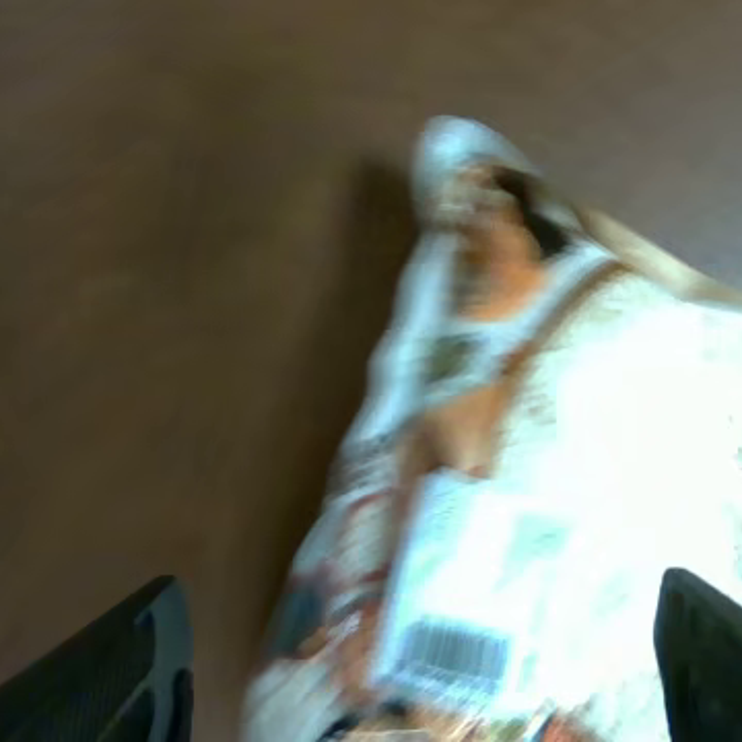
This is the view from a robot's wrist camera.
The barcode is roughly 0.015m across.
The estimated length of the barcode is 0.024m.
